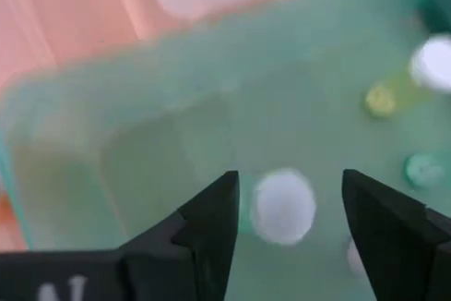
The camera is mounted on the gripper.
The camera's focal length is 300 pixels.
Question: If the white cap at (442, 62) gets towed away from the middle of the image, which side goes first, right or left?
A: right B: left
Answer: A: right

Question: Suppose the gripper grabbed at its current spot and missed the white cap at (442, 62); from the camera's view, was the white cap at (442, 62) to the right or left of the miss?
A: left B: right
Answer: B: right

